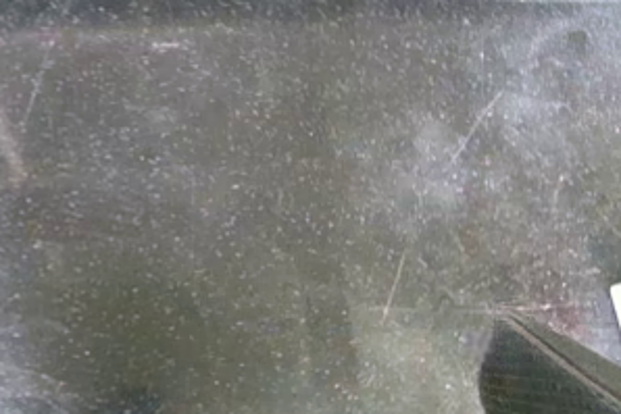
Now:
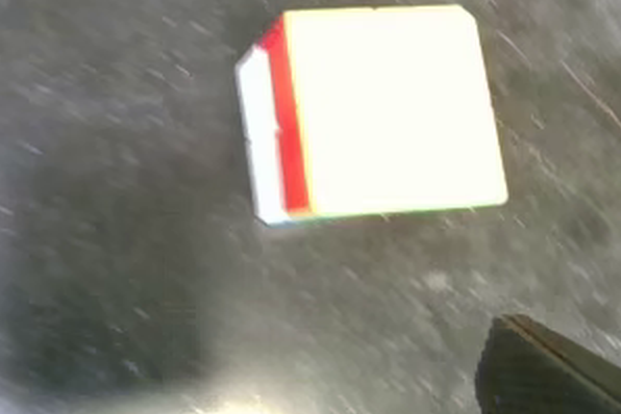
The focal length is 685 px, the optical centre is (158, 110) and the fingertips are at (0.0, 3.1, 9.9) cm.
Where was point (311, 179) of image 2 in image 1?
out of view
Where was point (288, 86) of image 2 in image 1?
out of view
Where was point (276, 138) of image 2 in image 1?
out of view
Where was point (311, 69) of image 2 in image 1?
out of view
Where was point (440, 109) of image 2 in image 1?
out of view
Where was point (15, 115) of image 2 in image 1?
[446, 311]
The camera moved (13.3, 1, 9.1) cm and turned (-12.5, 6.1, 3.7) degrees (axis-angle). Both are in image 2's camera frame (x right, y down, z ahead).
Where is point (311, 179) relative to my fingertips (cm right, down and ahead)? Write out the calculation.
In image 1: out of view, so can't triangulate
Estimated depth ≈ 16.5 cm
Right of the camera = (x − centre x) × depth ÷ focal length = (311 − 158) × 16.5 ÷ 685 = 3.7 cm
Down from the camera = (y − centre y) × depth ÷ focal length = (179 − 110) × 16.5 ÷ 685 = 1.7 cm
Offset = (right, down, depth) − fingertips = (3.7, 1.7, 16.5) − (0.0, 3.1, 9.9) = (3.7, -1.4, 6.6) cm
Between the fingers? no
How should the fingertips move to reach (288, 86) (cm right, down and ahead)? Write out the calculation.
In image 1: out of view, so can't triangulate
Estimated depth ≈ 17.4 cm
Right of the camera = (x − centre x) × depth ÷ focal length = (288 − 158) × 17.4 ÷ 685 = 3.3 cm
Down from the camera = (y − centre y) × depth ÷ focal length = (86 − 110) × 17.4 ÷ 685 = -0.6 cm
Offset = (right, down, depth) − fingertips = (3.3, -0.6, 17.4) − (0.0, 3.1, 9.9) = (3.3, -3.7, 7.5) cm
Between the fingers? no
